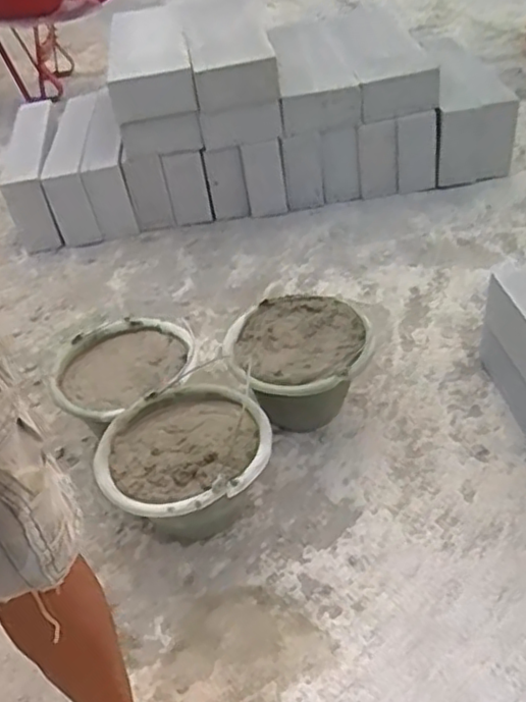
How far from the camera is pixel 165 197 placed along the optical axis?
1.778m

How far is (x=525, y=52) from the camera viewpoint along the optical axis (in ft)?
7.792

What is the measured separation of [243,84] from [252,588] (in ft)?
3.830

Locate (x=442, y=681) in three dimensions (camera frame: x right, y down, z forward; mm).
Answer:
(237, 434, 868)

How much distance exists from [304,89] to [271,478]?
100.6cm

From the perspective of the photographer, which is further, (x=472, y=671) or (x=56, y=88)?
(x=56, y=88)

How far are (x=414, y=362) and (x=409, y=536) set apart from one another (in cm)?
40.9

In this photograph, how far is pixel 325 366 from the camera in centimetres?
112.4

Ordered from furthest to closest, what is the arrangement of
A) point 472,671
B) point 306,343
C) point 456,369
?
point 456,369 → point 306,343 → point 472,671

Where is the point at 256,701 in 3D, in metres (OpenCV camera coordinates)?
(-0.009, 0.464, 0.871)

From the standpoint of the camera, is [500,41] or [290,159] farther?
[500,41]

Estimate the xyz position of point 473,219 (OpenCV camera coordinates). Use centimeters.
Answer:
(51.9, -32.1, 171.7)

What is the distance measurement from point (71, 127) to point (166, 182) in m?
0.537

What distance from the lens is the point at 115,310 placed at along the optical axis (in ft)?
5.145

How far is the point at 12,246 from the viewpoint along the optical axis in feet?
5.969

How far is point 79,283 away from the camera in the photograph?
66.51 inches

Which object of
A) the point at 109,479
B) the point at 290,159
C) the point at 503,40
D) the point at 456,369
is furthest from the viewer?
the point at 503,40

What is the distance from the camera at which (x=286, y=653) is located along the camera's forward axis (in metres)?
0.916

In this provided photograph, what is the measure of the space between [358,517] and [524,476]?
0.278 m

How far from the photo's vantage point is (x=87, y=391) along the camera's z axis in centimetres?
115.0

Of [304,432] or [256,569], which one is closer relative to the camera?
[256,569]

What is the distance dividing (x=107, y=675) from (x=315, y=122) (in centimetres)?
143.2

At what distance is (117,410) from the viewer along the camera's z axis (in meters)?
1.089
